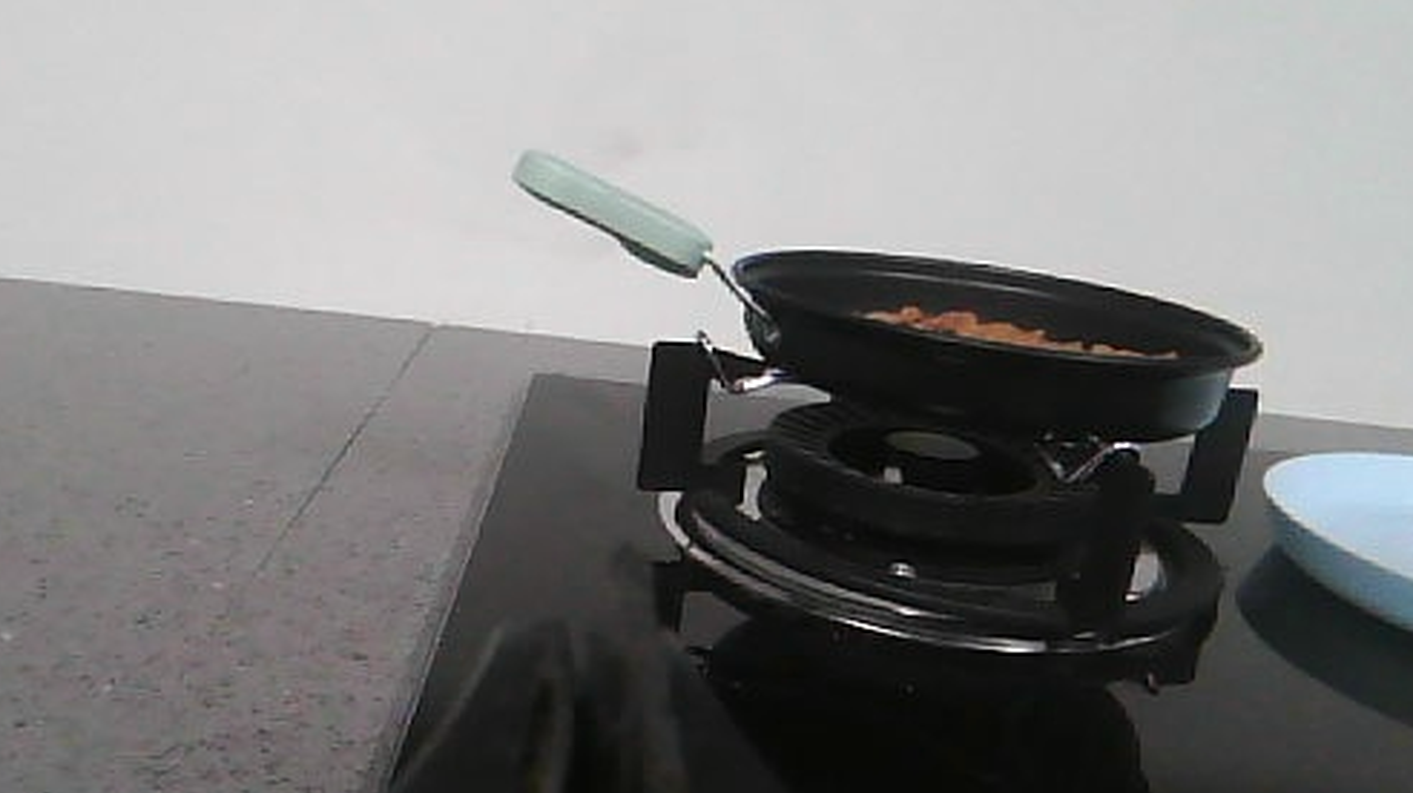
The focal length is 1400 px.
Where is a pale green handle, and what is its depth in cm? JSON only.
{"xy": [650, 234], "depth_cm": 41.6}
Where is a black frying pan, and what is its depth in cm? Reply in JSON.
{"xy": [837, 349], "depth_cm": 40.5}
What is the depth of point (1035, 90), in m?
0.699
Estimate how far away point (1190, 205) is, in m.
0.714
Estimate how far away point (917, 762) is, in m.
0.336
